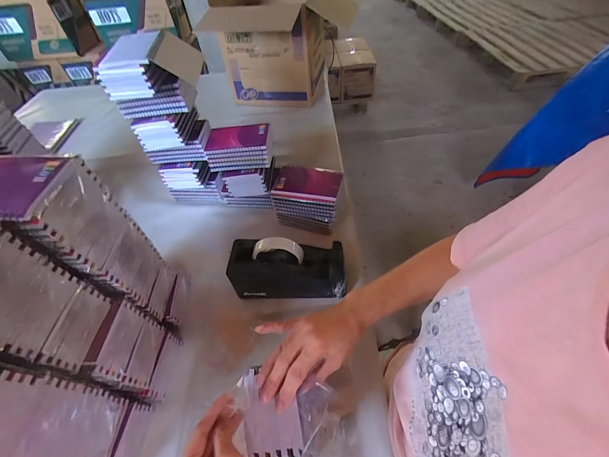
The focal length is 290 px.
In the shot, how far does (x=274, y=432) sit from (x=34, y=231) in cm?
30.8

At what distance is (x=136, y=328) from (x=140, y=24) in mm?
1693

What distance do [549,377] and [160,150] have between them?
2.227ft

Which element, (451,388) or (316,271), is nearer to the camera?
(451,388)

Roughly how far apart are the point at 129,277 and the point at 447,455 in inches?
15.77

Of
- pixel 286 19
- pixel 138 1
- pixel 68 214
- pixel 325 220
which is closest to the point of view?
pixel 68 214

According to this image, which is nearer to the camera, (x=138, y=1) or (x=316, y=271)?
(x=316, y=271)

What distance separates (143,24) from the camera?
1467 mm

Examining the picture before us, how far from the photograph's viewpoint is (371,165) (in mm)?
1935

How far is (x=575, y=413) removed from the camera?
15.9 centimetres

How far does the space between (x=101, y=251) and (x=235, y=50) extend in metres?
0.77

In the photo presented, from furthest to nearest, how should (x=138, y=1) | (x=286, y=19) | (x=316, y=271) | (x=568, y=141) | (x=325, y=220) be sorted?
(x=138, y=1) > (x=568, y=141) > (x=286, y=19) > (x=325, y=220) > (x=316, y=271)

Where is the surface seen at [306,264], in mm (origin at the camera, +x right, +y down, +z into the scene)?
(4, 62, 495)

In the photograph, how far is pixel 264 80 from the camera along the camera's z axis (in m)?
0.96

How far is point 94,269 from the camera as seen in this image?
0.34 metres

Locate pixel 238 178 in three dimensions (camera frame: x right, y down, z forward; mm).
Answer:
(-139, -106, 607)

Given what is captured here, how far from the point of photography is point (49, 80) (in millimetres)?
1613

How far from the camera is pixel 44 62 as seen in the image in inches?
60.27

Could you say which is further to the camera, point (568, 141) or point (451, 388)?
point (568, 141)

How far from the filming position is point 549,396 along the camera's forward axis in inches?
6.78

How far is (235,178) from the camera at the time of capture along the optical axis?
607 mm

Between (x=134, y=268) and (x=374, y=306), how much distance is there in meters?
0.33

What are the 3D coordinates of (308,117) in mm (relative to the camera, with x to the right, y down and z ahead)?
(15, -385, 1007)
